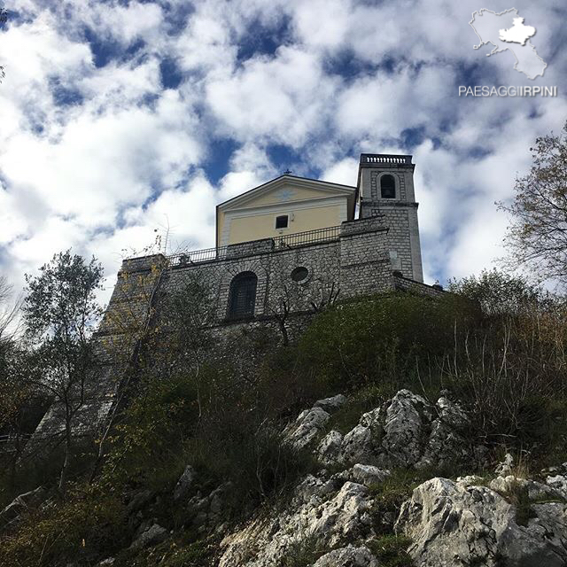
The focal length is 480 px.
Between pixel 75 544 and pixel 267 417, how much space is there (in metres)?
3.73

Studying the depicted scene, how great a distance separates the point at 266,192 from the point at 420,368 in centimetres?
1730

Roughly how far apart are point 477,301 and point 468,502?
9.72 metres

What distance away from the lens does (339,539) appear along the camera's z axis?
5.25m

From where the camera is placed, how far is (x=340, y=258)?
59.0 ft

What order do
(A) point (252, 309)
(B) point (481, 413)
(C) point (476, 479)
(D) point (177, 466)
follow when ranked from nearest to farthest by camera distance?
1. (C) point (476, 479)
2. (B) point (481, 413)
3. (D) point (177, 466)
4. (A) point (252, 309)

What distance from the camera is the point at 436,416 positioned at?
25.2 feet

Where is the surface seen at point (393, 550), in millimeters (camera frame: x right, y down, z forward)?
(1107, 2680, 4855)

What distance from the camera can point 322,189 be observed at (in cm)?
2512

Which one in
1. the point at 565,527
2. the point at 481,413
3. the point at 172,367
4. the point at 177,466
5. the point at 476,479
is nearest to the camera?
the point at 565,527

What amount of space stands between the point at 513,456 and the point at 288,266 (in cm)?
1284

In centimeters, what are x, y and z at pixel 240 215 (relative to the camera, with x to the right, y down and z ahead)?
(-230, -362, 2588)

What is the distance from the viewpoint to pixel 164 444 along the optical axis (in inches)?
406

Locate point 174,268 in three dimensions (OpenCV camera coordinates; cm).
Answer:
(-452, -61, 2017)

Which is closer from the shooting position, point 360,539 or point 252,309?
point 360,539

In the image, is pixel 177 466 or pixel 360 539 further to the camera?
pixel 177 466

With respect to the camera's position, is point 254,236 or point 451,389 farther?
point 254,236

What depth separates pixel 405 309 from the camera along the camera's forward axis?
12.2 metres

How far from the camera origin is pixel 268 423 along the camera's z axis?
9.02 meters

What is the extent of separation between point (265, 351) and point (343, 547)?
34.5 feet

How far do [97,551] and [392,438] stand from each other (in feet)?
16.2

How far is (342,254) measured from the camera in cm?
1795

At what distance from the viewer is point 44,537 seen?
24.2 feet
